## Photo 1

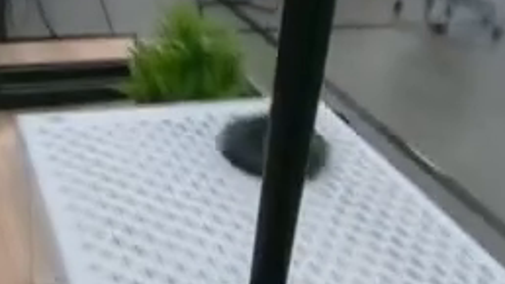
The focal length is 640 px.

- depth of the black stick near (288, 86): 8 centimeters.
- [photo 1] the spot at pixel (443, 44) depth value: 364 centimeters.
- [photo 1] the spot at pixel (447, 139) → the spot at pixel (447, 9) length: 157 centimeters.
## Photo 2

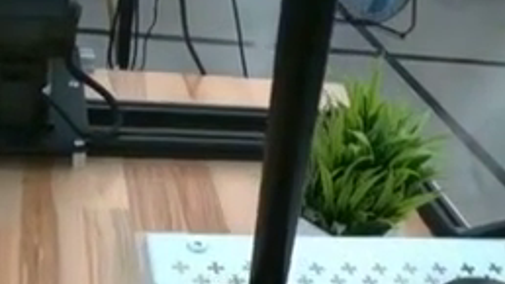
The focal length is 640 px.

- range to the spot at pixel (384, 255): 31 centimeters.
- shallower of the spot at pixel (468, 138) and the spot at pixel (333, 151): The spot at pixel (333, 151).
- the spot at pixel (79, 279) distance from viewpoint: 44 centimeters.
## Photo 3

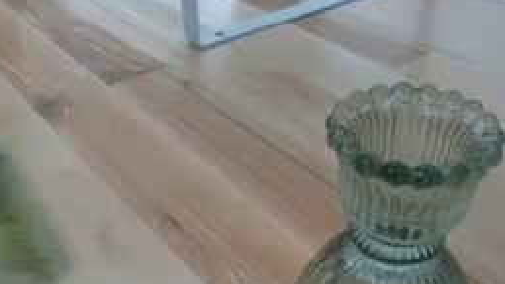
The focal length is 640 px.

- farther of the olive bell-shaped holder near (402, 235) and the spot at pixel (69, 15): The spot at pixel (69, 15).
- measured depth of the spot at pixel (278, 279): 23 centimeters.
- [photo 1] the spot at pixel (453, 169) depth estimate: 247 centimeters.
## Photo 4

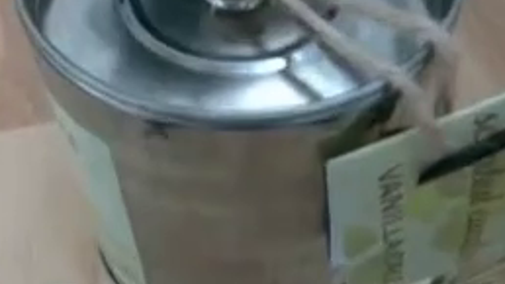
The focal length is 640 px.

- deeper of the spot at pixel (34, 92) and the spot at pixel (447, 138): The spot at pixel (34, 92).
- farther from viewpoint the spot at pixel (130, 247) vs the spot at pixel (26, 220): The spot at pixel (26, 220).
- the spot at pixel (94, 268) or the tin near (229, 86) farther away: The spot at pixel (94, 268).
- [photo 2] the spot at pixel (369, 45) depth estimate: 338 centimeters.
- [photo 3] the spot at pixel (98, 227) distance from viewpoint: 25 centimeters.
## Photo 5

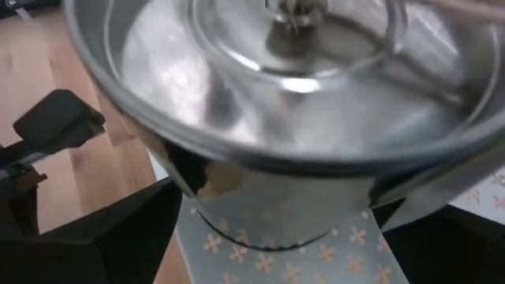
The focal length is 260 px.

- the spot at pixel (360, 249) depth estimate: 23 centimeters.
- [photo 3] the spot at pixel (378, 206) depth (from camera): 14 centimeters.
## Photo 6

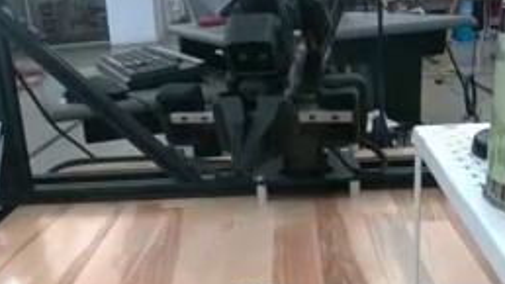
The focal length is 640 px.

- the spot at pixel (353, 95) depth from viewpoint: 59 centimeters.
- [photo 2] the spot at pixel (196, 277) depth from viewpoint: 27 centimeters.
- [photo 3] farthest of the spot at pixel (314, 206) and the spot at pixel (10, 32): The spot at pixel (10, 32).
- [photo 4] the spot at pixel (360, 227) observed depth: 11 centimeters.
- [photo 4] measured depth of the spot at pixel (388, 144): 10 centimeters.
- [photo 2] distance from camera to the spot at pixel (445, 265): 31 centimeters.
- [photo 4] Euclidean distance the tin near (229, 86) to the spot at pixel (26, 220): 10 centimeters.
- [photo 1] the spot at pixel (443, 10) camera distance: 398 centimeters.
